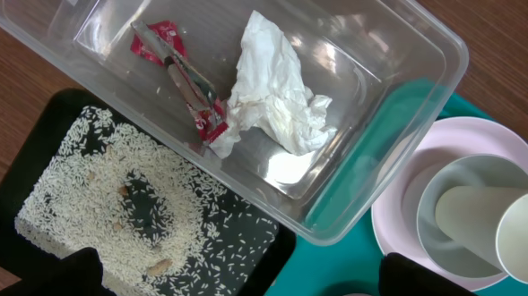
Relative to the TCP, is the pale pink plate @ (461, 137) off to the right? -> yes
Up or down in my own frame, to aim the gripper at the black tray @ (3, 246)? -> down
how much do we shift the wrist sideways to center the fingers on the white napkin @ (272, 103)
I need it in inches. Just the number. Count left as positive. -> -1.1
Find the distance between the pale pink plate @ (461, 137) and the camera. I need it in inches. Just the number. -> 12.1
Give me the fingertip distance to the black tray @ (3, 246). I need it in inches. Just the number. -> 13.4
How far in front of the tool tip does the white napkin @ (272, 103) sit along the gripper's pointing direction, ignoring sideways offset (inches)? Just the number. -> 7.5
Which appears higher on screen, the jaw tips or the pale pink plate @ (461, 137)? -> the pale pink plate @ (461, 137)
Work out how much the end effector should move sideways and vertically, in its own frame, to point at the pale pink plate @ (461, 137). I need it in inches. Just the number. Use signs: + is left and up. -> -9.2, -1.5
